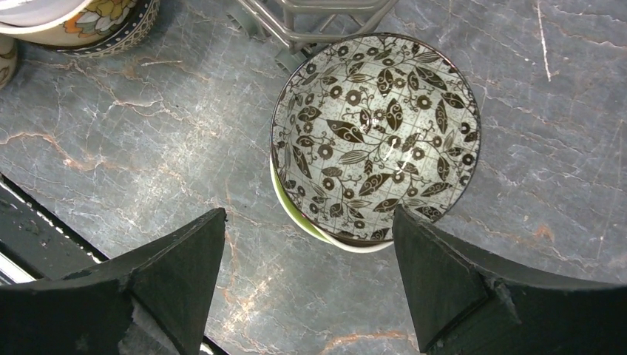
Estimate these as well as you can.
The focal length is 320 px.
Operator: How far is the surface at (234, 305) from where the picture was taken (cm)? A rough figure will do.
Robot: approximately 28 centimetres
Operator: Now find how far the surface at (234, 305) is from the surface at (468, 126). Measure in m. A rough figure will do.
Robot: approximately 0.23 metres
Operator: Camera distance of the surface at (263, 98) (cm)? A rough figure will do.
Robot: approximately 27 centimetres
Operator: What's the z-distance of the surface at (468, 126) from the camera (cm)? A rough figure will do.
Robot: approximately 18 centimetres
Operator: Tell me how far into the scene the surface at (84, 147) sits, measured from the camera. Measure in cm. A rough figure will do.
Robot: approximately 27 centimetres
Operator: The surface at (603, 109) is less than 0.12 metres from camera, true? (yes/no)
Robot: no
